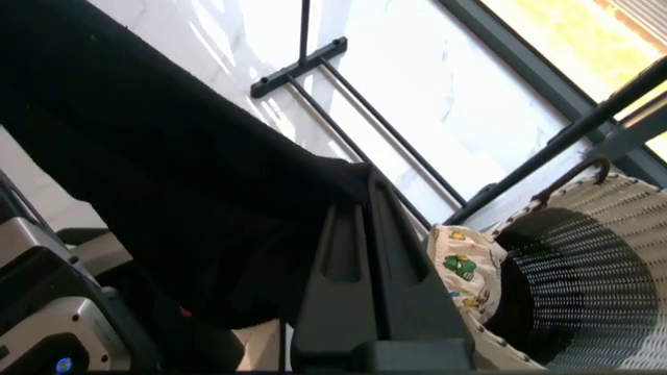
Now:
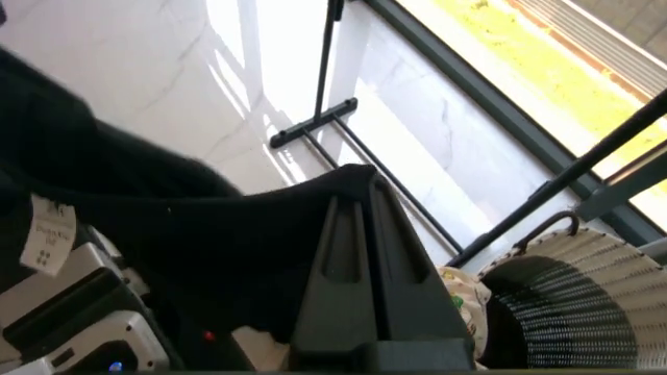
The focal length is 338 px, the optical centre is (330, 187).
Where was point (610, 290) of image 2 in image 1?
[631, 241]
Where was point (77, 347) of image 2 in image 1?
[13, 344]
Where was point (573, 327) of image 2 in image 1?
[585, 280]
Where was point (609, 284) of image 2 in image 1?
[631, 235]
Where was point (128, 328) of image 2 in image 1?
[75, 318]
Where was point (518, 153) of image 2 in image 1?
[525, 94]
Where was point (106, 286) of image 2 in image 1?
[45, 269]
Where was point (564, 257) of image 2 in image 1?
[583, 208]
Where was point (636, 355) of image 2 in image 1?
[656, 309]
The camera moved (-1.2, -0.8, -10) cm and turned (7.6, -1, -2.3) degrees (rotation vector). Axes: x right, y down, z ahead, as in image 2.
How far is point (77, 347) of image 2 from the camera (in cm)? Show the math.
In image 1: (13, 344)
Lens distortion: small
With the camera's turn undone = (13, 344) rotated by (-7.6, 1, 2.3) degrees = (-5, 385)
Shift in x = -5 − 77 = -82 px
Pixels from centre = -5 − 330 = -335 px
Depth = (focal length × move right − pixels from centre × move ahead) ÷ shift = (338 × (-1.2) − (-335) × (-10)) ÷ (-82) = (-405.6 − 3350) ÷ (-82) = -3755.6 ÷ (-82) = 45.8 cm
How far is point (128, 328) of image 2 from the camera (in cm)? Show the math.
In image 1: (75, 318)
Lens distortion: small
With the camera's turn undone = (75, 318) rotated by (-7.6, 1, 2.3) degrees = (63, 359)
Shift in x = 63 − 128 = -65 px
Pixels from centre = 63 − 330 = -267 px
Depth = (focal length × move right − pixels from centre × move ahead) ÷ shift = (338 × (-1.2) − (-267) × (-10)) ÷ (-65) = (-405.6 − 2670) ÷ (-65) = -3075.6 ÷ (-65) = 47.3 cm
